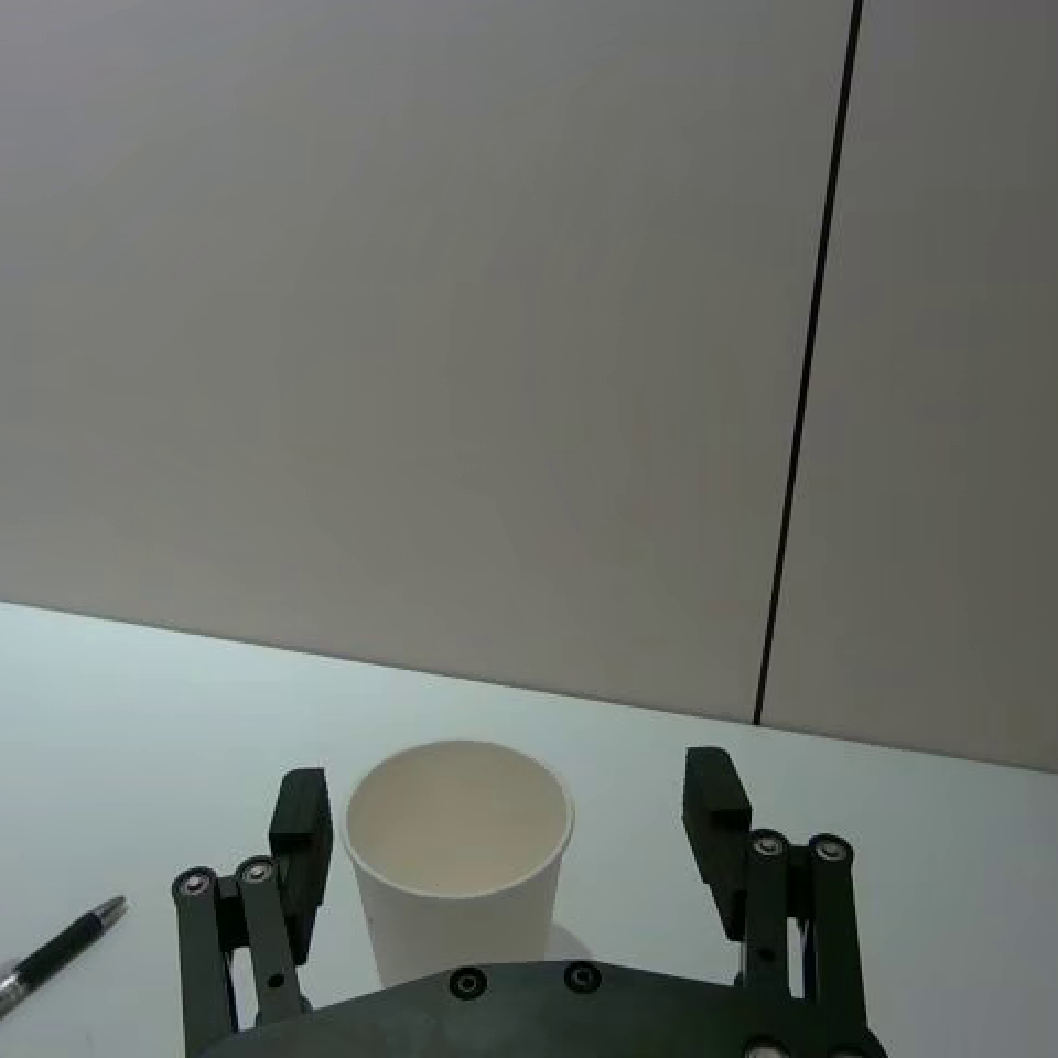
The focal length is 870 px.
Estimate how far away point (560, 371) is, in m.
0.513
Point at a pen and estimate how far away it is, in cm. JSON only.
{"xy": [38, 968], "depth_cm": 39.0}
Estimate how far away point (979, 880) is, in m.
0.450
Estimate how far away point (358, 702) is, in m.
0.599
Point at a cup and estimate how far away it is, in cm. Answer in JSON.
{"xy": [455, 832], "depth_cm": 37.4}
